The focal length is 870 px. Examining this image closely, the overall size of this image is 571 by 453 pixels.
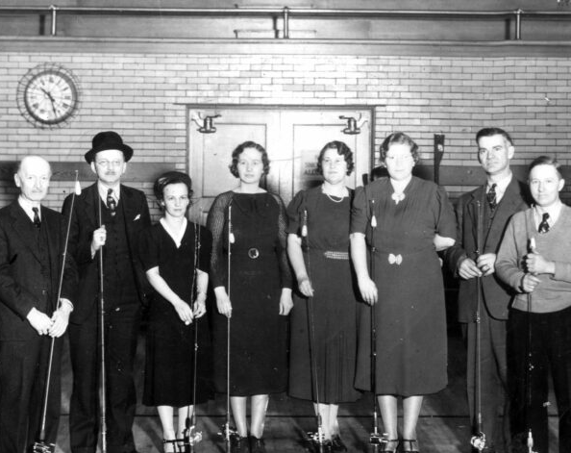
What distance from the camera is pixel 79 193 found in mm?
4816

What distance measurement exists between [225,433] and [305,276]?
103 centimetres

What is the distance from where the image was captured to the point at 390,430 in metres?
4.85

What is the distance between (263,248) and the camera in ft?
16.5

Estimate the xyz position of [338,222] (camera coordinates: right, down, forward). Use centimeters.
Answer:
(30, -2, 493)

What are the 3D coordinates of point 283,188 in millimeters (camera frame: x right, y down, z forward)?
(-27, -412, 9612)

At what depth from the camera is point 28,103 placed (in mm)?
9509

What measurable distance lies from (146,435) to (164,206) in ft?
5.10

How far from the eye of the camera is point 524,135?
9.50 metres

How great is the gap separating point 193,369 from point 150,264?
650 millimetres

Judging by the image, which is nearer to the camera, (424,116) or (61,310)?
(61,310)

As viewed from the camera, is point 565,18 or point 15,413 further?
point 565,18

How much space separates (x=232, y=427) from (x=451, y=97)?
5.51m

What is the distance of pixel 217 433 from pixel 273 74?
499 cm

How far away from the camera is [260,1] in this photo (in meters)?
9.69

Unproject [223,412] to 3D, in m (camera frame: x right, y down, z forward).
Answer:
(-0.45, 1.35, 6.29)

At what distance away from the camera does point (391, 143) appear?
4.75 metres

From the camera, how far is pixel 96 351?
482 centimetres

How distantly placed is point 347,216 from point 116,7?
5694 millimetres

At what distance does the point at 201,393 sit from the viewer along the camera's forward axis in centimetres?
497

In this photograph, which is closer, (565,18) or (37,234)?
(37,234)
